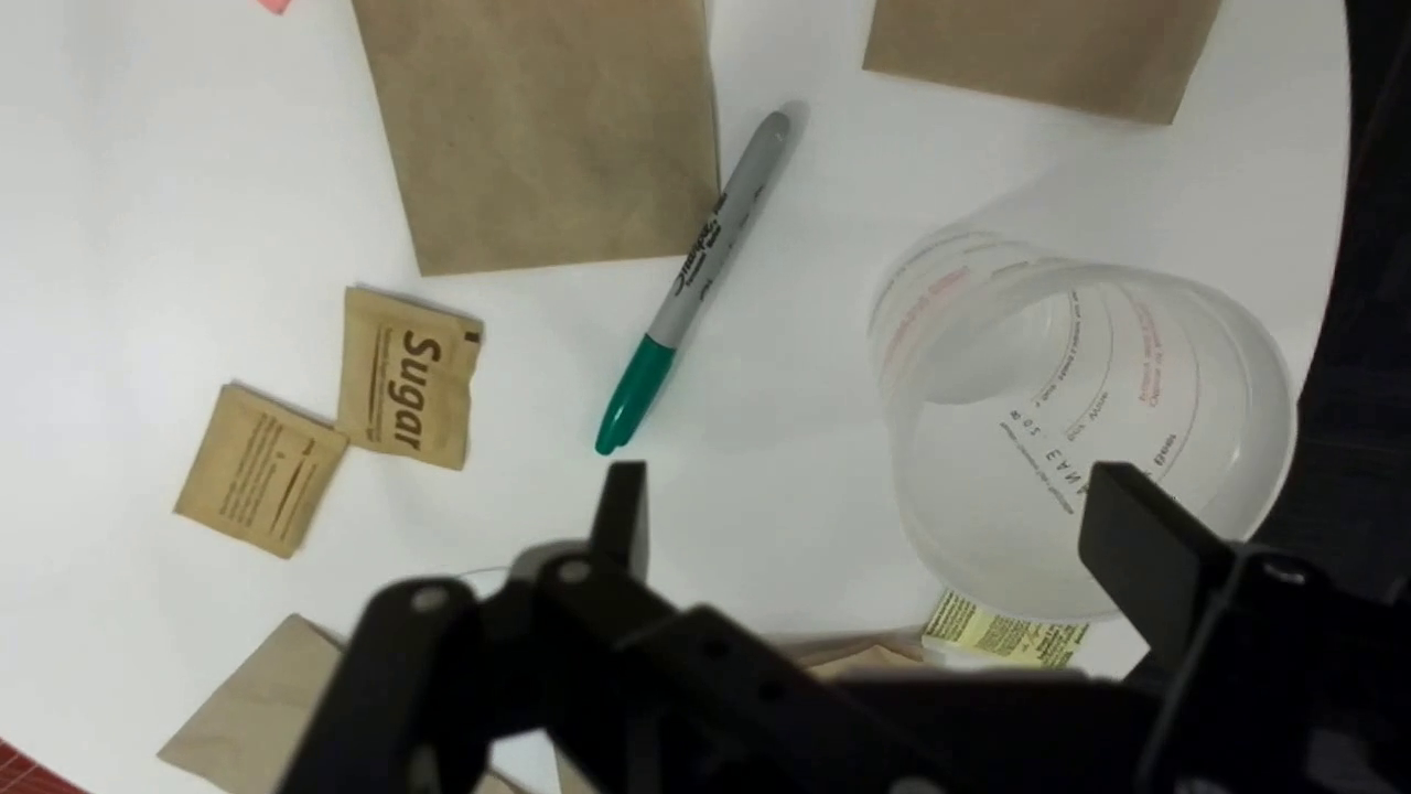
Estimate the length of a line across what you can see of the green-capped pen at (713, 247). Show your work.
Real size ≈ 13.6 cm
Endpoints: (602, 455), (786, 113)
Apparent size = √((786 − 602)² + (455 − 113)²) = 388 px
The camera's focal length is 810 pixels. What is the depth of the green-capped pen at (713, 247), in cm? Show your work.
Depth = focal length × real size ÷ apparent size = 810 × 13.6 ÷ 388 = 28.4 cm
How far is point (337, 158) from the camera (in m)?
0.267
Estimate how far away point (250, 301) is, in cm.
28.6
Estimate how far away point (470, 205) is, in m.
0.271
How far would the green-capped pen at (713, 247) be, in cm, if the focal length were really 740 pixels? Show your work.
Depth = focal length × real size ÷ apparent size = 740 × 13.6 ÷ 388 = 25.9 cm
